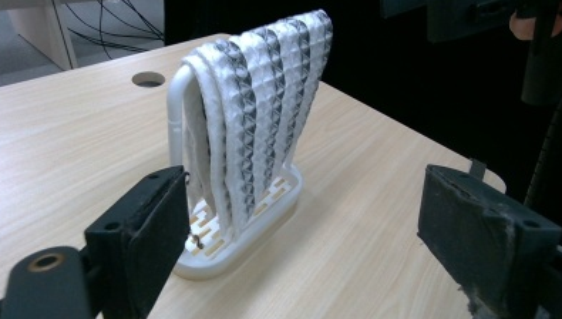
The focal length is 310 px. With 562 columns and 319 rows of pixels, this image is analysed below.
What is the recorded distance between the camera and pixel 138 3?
86.08 inches

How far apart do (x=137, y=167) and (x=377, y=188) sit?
292 mm

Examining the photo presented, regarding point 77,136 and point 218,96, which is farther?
point 77,136

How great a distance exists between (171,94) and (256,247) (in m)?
0.194

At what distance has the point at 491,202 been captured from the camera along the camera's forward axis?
0.071 meters

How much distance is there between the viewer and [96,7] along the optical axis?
2.044m

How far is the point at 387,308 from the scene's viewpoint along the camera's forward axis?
281 mm

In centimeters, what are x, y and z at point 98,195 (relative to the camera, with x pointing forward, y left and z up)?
(31.0, 18.4, -3.7)

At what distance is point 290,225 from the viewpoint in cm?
32.8

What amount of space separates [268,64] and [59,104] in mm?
356

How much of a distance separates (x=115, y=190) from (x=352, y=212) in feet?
0.848

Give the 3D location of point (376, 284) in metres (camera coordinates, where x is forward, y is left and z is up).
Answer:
(0.296, -0.092, -0.120)

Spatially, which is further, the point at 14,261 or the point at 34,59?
the point at 34,59

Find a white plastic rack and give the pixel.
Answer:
(226, 248)

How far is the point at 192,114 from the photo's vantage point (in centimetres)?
17.2

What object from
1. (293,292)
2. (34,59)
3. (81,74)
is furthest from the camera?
(34,59)

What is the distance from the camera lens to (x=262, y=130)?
0.201 meters

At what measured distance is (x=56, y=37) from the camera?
4.688 feet
